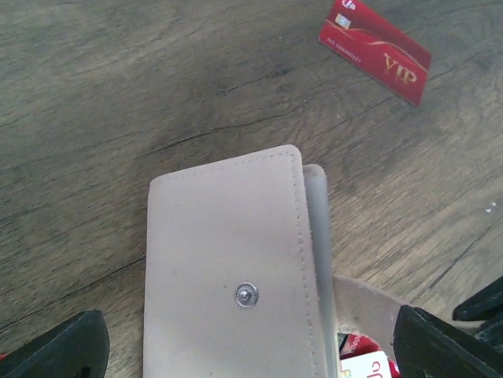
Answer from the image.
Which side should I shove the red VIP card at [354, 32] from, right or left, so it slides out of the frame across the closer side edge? left
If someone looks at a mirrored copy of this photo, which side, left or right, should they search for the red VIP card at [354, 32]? left
